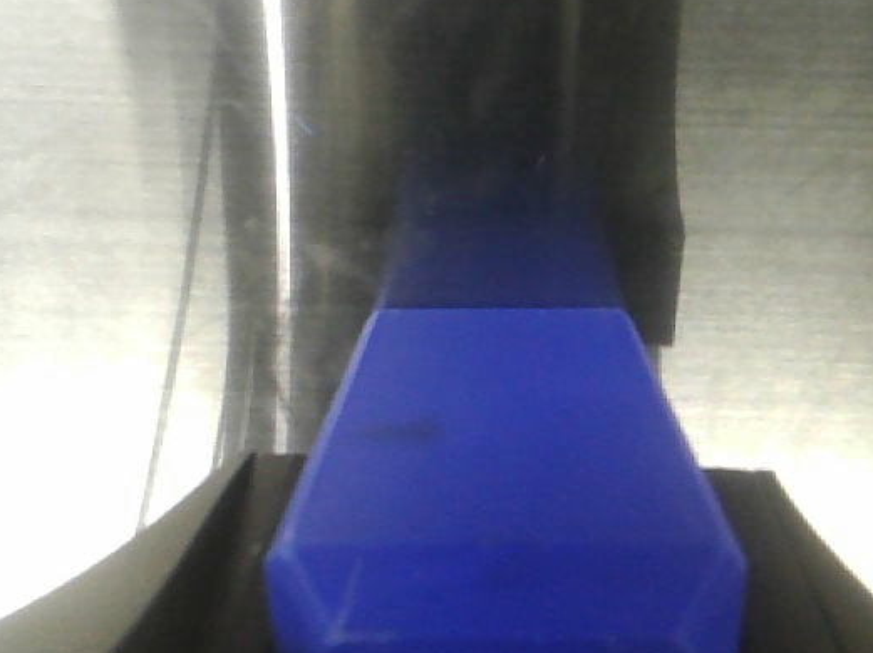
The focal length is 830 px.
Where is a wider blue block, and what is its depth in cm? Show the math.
Location: (505, 561)
Edge pixels: (275, 544), (734, 544)
Size in pixels = 734 - 275 = 459 px
Physical size ~ 4.2 cm
Distance from the camera = focal length * physical size / size in pixels = 830 * 4.2 / 459 = 7.6 cm
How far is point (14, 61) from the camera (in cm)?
12.7
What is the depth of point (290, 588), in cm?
7.4
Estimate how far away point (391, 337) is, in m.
0.123
